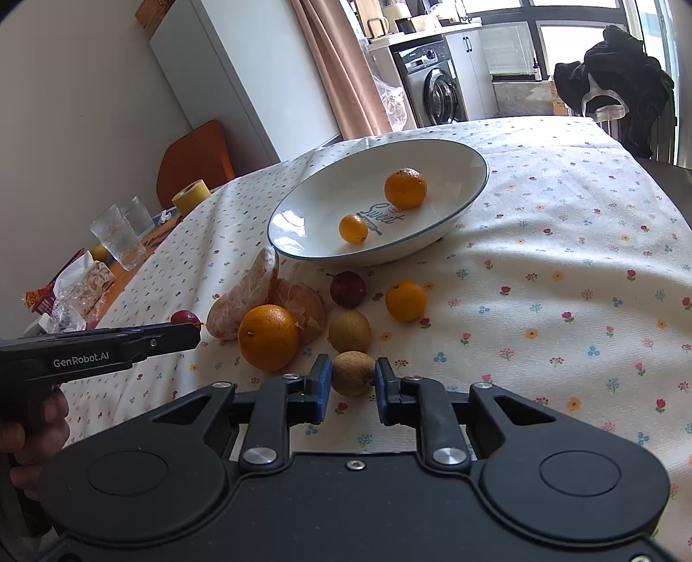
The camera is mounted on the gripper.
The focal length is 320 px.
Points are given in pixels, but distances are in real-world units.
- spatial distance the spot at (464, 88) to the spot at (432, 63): 43.8 cm.
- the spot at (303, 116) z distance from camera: 109.9 cm.
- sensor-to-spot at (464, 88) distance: 184.6 cm.
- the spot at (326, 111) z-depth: 117.1 cm.
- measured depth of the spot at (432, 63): 153.6 cm.
